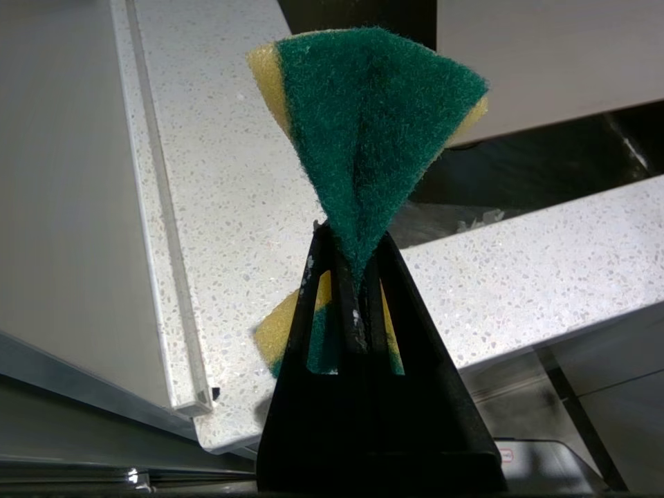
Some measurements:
For the spot at pixel (463, 294) and the spot at pixel (233, 57), whose distance to the camera is larger?
a. the spot at pixel (233, 57) b. the spot at pixel (463, 294)
a
Looking at this photo, is the spot at pixel (580, 268) or the spot at pixel (660, 137) farther from where the picture was taken?
a. the spot at pixel (660, 137) b. the spot at pixel (580, 268)
a
I'd like the distance from the camera to the spot at pixel (570, 415).
a. 1014 millimetres b. 1862 millimetres
a
What's the z-distance of the spot at pixel (249, 312) from the camera?
a. 334 millimetres b. 650 millimetres
a
the depth at the spot at pixel (586, 282)?
a. 348 millimetres b. 535 millimetres
a
So how far is the spot at pixel (249, 312) from the spot at pixel (660, 137)?
a. 1452 millimetres b. 670 millimetres c. 3146 millimetres d. 6818 millimetres
b
